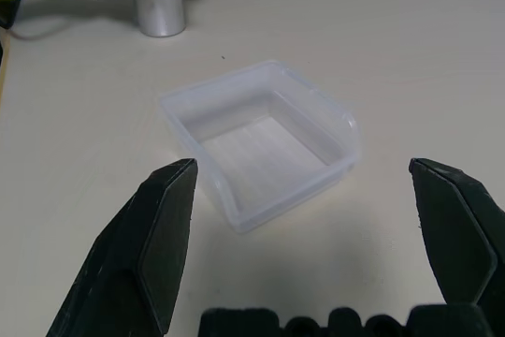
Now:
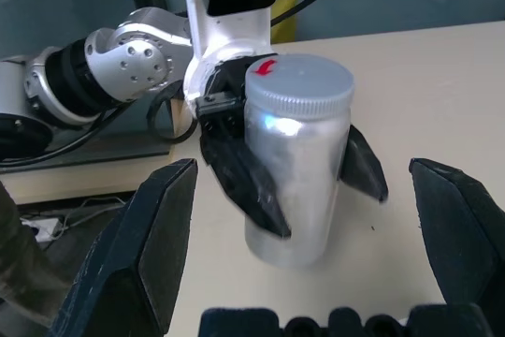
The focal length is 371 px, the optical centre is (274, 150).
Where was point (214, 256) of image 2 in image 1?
[113, 91]
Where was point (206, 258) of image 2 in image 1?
[105, 94]
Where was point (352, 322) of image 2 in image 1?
on the gripper
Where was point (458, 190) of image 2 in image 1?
on the gripper
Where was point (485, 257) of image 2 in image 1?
on the gripper
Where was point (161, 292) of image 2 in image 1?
on the gripper
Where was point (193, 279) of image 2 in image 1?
[96, 108]
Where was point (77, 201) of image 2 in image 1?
out of view
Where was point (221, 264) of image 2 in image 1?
[122, 95]
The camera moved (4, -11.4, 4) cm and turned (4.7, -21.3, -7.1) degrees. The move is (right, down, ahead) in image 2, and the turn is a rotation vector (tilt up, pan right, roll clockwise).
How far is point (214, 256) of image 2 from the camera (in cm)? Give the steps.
Match in image 1: (113, 91)
Lens distortion: small
With the camera's turn undone = (113, 91) rotated by (-4.7, 21.3, 7.1) degrees = (266, 116)
Disparity in y = 116 - 256 = -140 px
Pixels from centre = 116 - 150 = -34 px
Depth = (focal length * move down - pixels from centre * move ahead) / disparity = (371 * (-11.4) - (-34) * 4) / (-140) = (-4229.4 - (-136)) / (-140) = -4093.4 / (-140) = 29.2 cm
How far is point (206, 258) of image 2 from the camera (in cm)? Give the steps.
Match in image 1: (105, 94)
Lens distortion: small
With the camera's turn undone = (105, 94) rotated by (-4.7, 21.3, 7.1) degrees = (259, 118)
Disparity in y = 118 - 258 = -140 px
Pixels from centre = 118 - 150 = -32 px
Depth = (focal length * move down - pixels from centre * move ahead) / disparity = (371 * (-11.4) - (-32) * 4) / (-140) = (-4229.4 - (-128)) / (-140) = -4101.4 / (-140) = 29.3 cm
